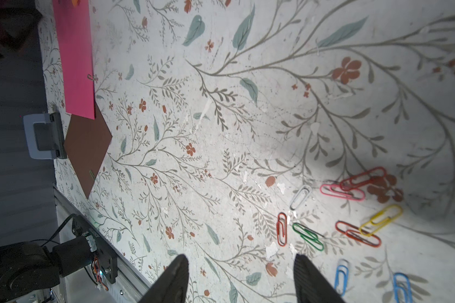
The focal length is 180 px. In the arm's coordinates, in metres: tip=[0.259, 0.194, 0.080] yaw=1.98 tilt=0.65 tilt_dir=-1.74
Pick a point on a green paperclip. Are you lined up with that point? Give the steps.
Green paperclip: at (310, 236)
Where the gripper would land if lowered straight down: (289, 215)
Gap right in the picture ≈ 0.017 m
Gap up in the picture ≈ -0.012 m
Picture right, in the arm's axes = (cos(yaw), sin(yaw)) = (cos(1.98), sin(1.98)) = (-0.398, 0.917)
Picture up, in the arm's axes = (-sin(yaw), cos(yaw)) = (-0.917, -0.398)
Move = gap right × picture right + gap up × picture up = 0.017 × (-0.398, 0.917) + (-0.012) × (-0.917, -0.398) = (0.004, 0.020) m
Goal = tip + move = (0.259, 0.194) + (0.004, 0.020) = (0.263, 0.214) m
Distance to move = √(0.004² + 0.020²) = 0.02040 m
Lined up (within 0.02 m)? 0.02040 ≥ 0.02, so no
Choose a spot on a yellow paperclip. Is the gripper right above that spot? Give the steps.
Yellow paperclip: at (381, 223)
Where the gripper would land if lowered straight down: (289, 215)
Gap right in the picture ≈ 0.061 m
Gap up in the picture ≈ 0.010 m (as if seen from straight overhead; perspective puts the point's pixel below the landing spot)
Picture right, in the arm's axes = (cos(yaw), sin(yaw)) = (cos(1.98), sin(1.98)) = (-0.398, 0.917)
Picture up, in the arm's axes = (-sin(yaw), cos(yaw)) = (-0.917, -0.398)
Move = gap right × picture right + gap up × picture up = 0.061 × (-0.398, 0.917) + 0.010 × (-0.917, -0.398) = (-0.033, 0.052) m
Goal = tip + move = (0.259, 0.194) + (-0.033, 0.052) = (0.226, 0.246) m
Distance to move = √((-0.033)² + 0.052²) = 0.062 m
Lined up (within 0.02 m)? 0.062 ≥ 0.02, so no
